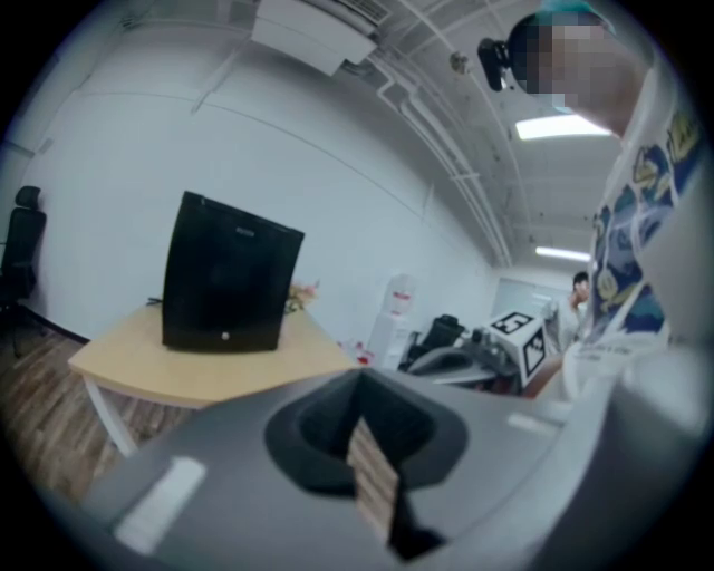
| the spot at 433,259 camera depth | 7.4 feet |
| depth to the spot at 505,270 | 11.8 feet |
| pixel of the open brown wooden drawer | Open brown wooden drawer not visible |
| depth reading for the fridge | 1.4 feet |
